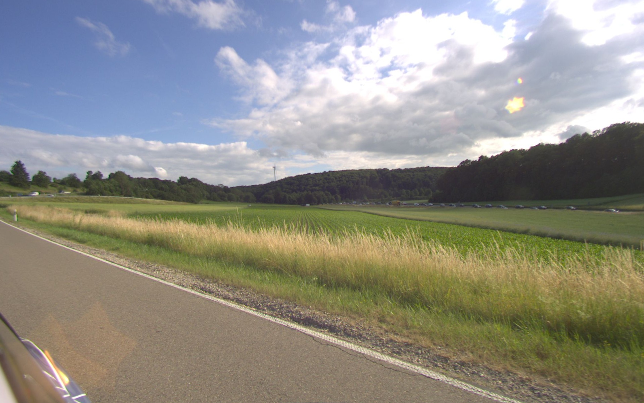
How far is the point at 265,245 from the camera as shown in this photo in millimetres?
9100

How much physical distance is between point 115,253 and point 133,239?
137 inches

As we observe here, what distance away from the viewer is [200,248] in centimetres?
1032

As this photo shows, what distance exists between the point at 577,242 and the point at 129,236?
3544 cm

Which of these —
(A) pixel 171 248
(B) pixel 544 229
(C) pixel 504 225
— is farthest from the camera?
(C) pixel 504 225

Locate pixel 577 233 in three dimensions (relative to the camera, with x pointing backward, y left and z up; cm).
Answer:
(-3335, -2592, -322)

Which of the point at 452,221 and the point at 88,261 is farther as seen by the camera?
the point at 452,221

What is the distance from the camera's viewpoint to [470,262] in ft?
57.3

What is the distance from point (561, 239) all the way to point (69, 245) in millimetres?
40890

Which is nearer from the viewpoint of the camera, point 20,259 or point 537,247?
point 20,259

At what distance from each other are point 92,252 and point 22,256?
6.08 ft

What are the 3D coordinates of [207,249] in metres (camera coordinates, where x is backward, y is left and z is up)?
(-10.64, 3.49, -1.50)

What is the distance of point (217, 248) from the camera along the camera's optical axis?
1006 cm

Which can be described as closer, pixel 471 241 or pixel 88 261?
pixel 88 261

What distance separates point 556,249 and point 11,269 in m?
30.4

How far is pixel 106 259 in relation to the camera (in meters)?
9.91

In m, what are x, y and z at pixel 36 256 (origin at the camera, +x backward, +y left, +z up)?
(-10.30, 8.63, -1.68)

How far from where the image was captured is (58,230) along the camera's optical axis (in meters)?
19.9

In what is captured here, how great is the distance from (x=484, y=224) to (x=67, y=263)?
5313cm

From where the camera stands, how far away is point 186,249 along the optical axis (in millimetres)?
10921

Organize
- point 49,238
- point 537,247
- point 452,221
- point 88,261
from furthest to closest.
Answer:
point 452,221, point 537,247, point 49,238, point 88,261

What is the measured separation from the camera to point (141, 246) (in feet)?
40.3

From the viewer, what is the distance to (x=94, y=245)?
1270cm
